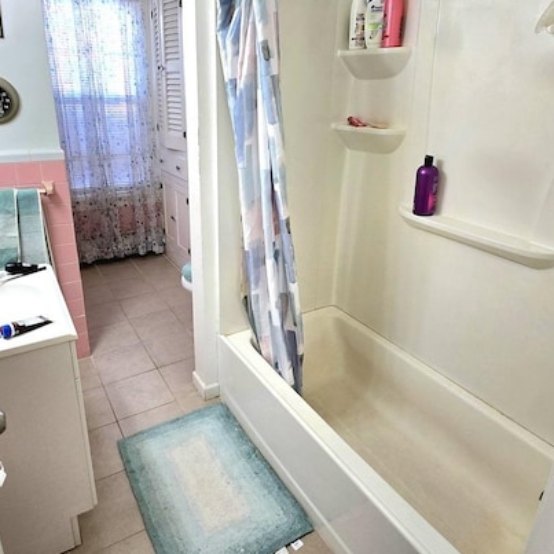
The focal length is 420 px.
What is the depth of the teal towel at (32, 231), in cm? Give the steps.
Opposite edges: (30, 188), (37, 264)
Real size: about 36.9 cm
Size in pixels = sqrt((37 - 30)^2 + (264 - 188)^2) = 76 px
Depth = focal length * real size / size in pixels = 420 * 36.9 / 76 = 203.9 cm
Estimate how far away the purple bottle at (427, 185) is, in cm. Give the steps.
Opposite edges: (429, 154), (423, 216)
Real size: about 24.3 cm
Size in pixels = sqrt((429 - 423)^2 + (216 - 154)^2) = 62 px
Depth = focal length * real size / size in pixels = 420 * 24.3 / 62 = 164.6 cm
